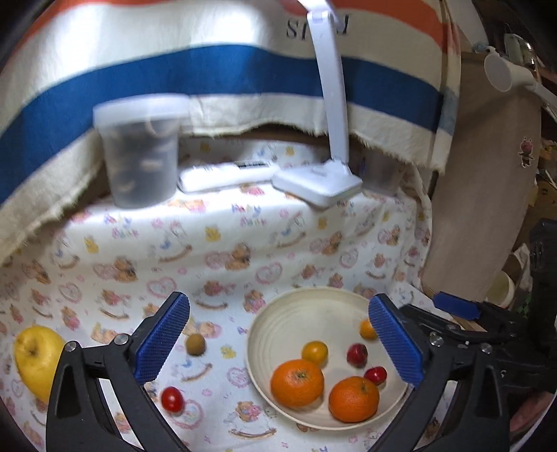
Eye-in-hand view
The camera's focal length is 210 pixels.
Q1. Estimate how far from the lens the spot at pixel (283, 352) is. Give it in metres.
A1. 0.218 m

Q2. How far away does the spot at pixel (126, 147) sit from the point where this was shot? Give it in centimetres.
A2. 14.7 cm

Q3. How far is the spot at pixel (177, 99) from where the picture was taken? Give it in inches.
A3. 6.0 in

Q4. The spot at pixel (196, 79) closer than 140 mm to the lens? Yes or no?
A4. no

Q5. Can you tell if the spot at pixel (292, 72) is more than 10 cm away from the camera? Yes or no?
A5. yes

